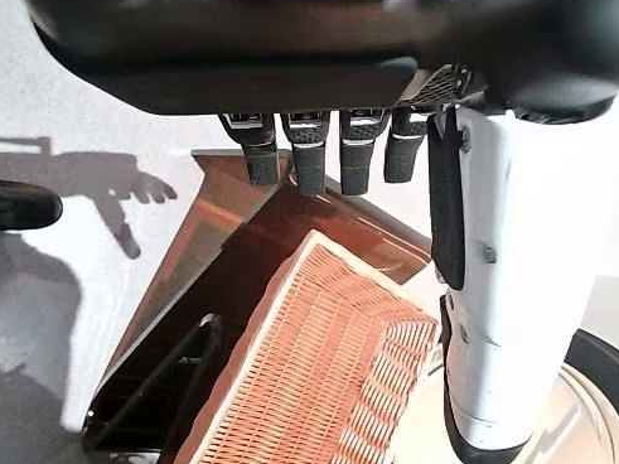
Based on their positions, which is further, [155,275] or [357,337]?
[155,275]

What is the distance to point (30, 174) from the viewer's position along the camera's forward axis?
562mm

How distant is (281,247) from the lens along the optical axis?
0.460 metres

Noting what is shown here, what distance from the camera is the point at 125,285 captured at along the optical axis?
0.633 m

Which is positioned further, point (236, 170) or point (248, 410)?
point (236, 170)

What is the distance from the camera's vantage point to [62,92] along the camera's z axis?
0.579 m

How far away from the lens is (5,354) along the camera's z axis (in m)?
0.554

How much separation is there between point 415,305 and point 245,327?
0.617 ft

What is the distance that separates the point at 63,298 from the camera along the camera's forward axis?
1.929ft

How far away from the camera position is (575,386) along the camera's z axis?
489 mm

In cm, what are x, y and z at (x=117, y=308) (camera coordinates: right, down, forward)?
(-28.2, 11.2, 62.8)

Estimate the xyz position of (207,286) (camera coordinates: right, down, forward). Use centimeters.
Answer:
(-11.8, 6.4, 48.8)

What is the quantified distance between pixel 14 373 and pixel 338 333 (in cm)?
43.0

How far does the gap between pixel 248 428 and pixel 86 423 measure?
32.3 cm

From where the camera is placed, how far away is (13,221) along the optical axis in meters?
0.524

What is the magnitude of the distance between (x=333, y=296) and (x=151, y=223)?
346 mm

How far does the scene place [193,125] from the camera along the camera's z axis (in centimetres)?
68.6

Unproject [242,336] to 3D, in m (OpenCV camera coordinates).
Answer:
(-0.062, 0.098, 0.395)

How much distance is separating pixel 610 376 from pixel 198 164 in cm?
64.8

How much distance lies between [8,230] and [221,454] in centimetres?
39.1

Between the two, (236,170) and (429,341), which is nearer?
(429,341)
